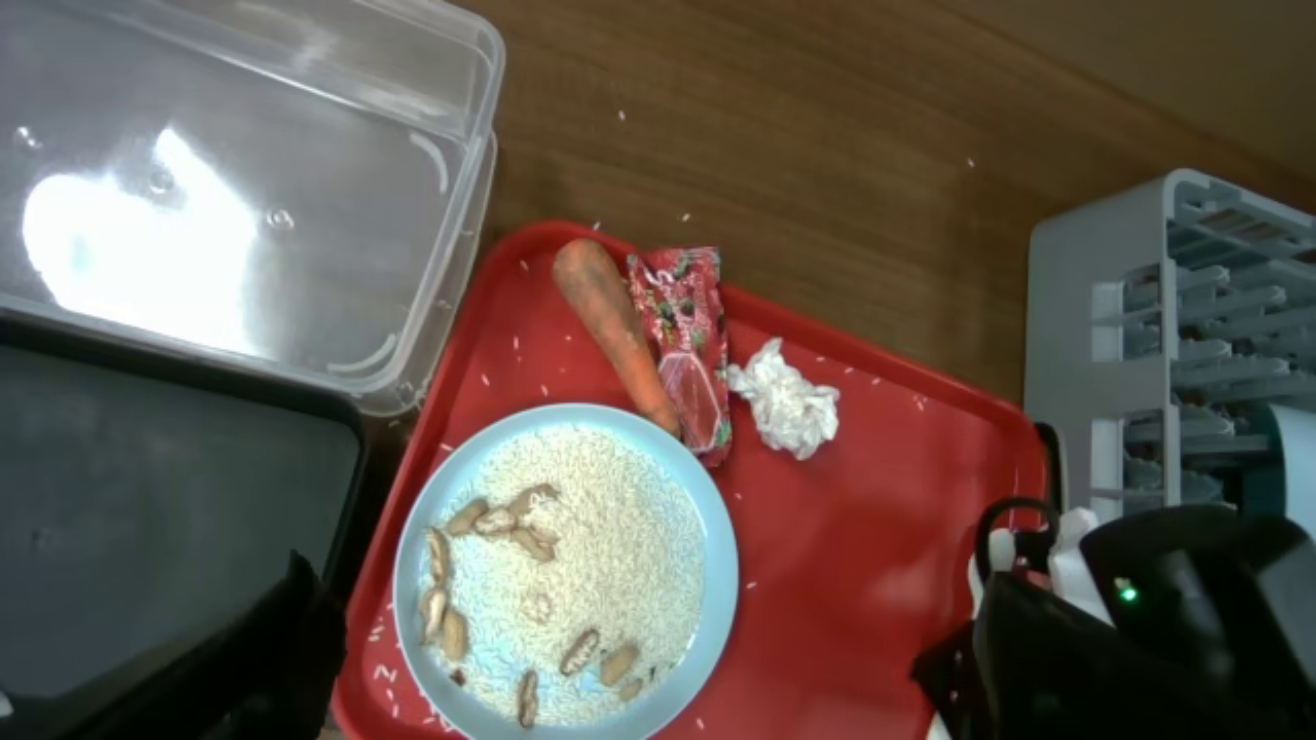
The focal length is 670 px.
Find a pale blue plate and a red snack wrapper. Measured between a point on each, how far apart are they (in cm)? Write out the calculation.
Pale blue plate: at (661, 701), depth ≈ 36.6 cm
Red snack wrapper: at (673, 274), depth ≈ 40.0 cm
Difference in the image plane ≈ 24.0 cm
Depth difference = 40.0 - 36.6 = 3.4 cm
Straight-line distance = √(difference in the image plane² + depth difference²) = √(24.0² + 3.4²) = 24.2 cm
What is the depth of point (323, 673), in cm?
9.1
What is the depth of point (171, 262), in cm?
34.1
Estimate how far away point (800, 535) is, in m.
0.415
